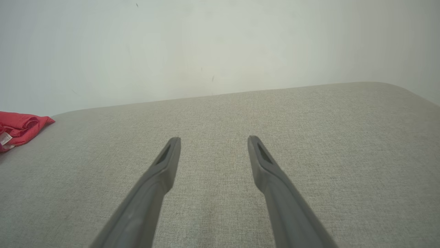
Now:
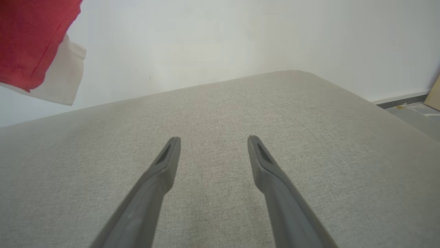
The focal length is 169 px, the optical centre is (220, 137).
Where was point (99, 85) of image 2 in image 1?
[167, 81]
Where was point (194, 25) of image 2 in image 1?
[269, 25]
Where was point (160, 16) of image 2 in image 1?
[236, 15]
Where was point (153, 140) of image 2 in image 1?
[231, 149]
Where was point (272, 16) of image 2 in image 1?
[361, 18]
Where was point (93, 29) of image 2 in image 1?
[170, 27]
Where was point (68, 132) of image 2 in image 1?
[145, 126]
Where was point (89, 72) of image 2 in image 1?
[161, 68]
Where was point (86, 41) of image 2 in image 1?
[163, 39]
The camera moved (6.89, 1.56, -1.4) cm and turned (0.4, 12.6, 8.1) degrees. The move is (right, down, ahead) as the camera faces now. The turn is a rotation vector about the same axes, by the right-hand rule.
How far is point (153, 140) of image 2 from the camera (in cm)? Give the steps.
Same point in image 1: (231, 149)
Lens distortion: small
Corrected for the turn = (231, 149) rotated by (-0.4, -12.6, -8.1) degrees = (195, 151)
Parallax in x = 195 - 153 = 42 px
Pixels from centre = 195 - 220 = -25 px
Depth = (focal length * move right - pixels from centre * move ahead) / parallax = (169 * 6.89 - (-25) * (-1.4)) / 42 = (1164.41 - 35) / 42 = 1129.41 / 42 = 26.9 cm
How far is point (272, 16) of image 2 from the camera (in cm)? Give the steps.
Same point in image 1: (361, 18)
Lens distortion: too large to triangulate
Depth by eye: about 53.3 cm
